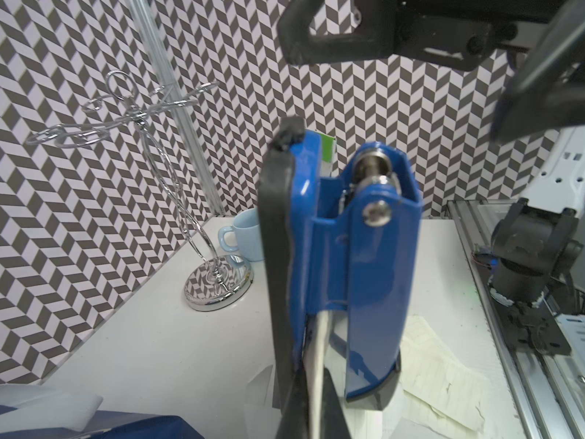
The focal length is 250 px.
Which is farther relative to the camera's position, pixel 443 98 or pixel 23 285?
pixel 443 98

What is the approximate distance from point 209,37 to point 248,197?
0.40m

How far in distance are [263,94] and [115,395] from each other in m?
0.65

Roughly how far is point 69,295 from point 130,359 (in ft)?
0.60

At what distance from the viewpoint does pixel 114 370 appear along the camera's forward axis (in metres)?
0.41

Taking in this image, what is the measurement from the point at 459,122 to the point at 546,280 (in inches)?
14.19

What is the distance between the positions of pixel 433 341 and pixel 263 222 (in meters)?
0.39

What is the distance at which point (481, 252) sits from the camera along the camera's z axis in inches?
17.91

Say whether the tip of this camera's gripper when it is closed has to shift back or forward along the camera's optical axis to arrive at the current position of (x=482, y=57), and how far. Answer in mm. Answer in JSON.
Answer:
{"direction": "forward", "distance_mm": 30}

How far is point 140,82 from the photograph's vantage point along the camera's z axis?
0.63m

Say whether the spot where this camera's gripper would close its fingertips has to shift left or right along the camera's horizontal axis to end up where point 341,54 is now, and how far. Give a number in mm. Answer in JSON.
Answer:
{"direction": "right", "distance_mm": 24}

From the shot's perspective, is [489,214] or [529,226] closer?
[529,226]

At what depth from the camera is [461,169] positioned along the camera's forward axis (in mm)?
586

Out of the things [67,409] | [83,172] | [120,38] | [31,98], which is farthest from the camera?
[120,38]

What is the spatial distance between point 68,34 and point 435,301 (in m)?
0.80

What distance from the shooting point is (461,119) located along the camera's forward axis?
539 millimetres

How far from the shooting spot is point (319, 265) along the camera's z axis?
70 millimetres

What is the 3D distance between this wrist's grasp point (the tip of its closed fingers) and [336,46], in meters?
0.15

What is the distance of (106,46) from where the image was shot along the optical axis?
560mm

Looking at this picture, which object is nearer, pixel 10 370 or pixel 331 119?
pixel 10 370

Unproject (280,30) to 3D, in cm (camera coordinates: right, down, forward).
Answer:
(-0.5, -7.8, 11.5)

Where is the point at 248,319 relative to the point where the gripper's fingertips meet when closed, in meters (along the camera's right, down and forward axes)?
(-0.082, 0.118, 0.351)

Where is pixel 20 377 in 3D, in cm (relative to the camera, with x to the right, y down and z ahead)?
(-45.2, 24.5, 40.6)

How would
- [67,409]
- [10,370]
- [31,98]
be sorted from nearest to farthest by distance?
1. [67,409]
2. [10,370]
3. [31,98]

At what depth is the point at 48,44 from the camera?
1.538ft

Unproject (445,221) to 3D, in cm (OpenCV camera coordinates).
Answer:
(36.2, 0.5, 57.0)

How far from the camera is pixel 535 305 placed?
334 mm
